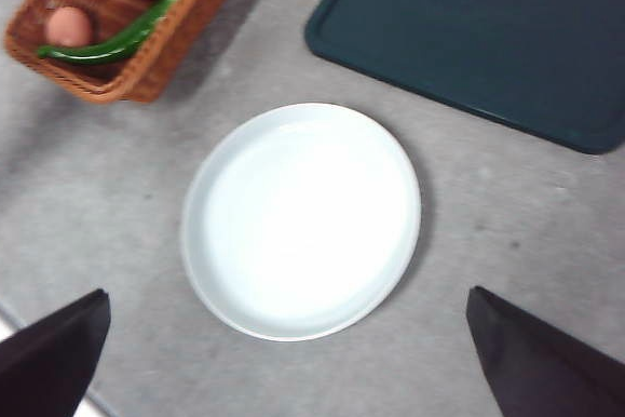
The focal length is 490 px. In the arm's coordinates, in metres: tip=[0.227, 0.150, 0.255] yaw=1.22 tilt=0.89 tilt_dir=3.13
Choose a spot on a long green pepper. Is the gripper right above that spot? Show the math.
Long green pepper: pixel (118, 48)
Going straight down, the gripper lands at: (417, 379)
Gap right in the picture ~ -0.226 m
Gap up in the picture ~ 0.275 m
Picture right, in the arm's axes = (cos(yaw), sin(yaw)) = (cos(1.22), sin(1.22)) = (0.344, 0.939)
Picture up, in the arm's axes = (-sin(yaw), cos(yaw)) = (-0.939, 0.344)
Move = gap right * picture right + gap up * picture up = -0.226 * (0.344, 0.939) + 0.275 * (-0.939, 0.344) = (-0.336, -0.118) m
Goal = tip + move = (0.227, 0.150) + (-0.336, -0.118) = (-0.109, 0.032) m
Distance to move = sqrt((-0.336)**2 + (-0.118)**2) = 0.356 m
Lined up (within 0.02 m)? 0.356 >= 0.02, so no
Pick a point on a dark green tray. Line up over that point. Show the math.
Dark green tray: pixel (499, 23)
Going straight down, the gripper lands at: (417, 379)
Gap right in the picture ~ 0.092 m
Gap up in the picture ~ 0.261 m
Picture right, in the arm's axes = (cos(yaw), sin(yaw)) = (cos(1.22), sin(1.22)) = (0.344, 0.939)
Picture up, in the arm's axes = (-sin(yaw), cos(yaw)) = (-0.939, 0.344)
Move = gap right * picture right + gap up * picture up = 0.092 * (0.344, 0.939) + 0.261 * (-0.939, 0.344) = (-0.213, 0.176) m
Goal = tip + move = (0.227, 0.150) + (-0.213, 0.176) = (0.014, 0.326) m
Distance to move = sqrt((-0.213)**2 + 0.176**2) = 0.276 m
Lined up to begin with (within 0.02 m)? 0.276 >= 0.02, so no
